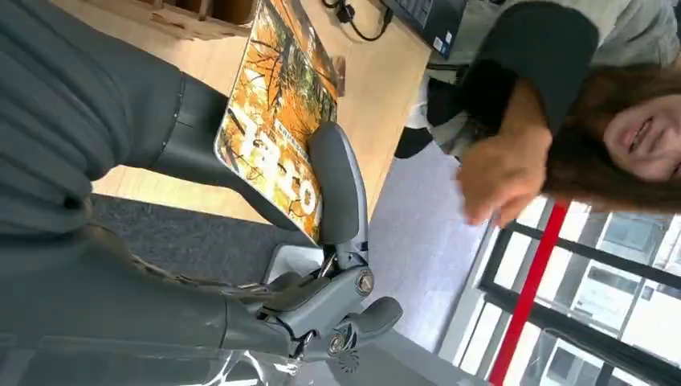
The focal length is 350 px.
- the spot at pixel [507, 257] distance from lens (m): 3.46
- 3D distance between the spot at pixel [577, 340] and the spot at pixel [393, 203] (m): 2.04
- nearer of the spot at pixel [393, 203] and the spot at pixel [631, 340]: spot at pixel [393, 203]
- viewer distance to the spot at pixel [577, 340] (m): 2.76
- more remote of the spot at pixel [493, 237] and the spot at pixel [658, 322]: spot at pixel [493, 237]
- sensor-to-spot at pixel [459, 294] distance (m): 3.36
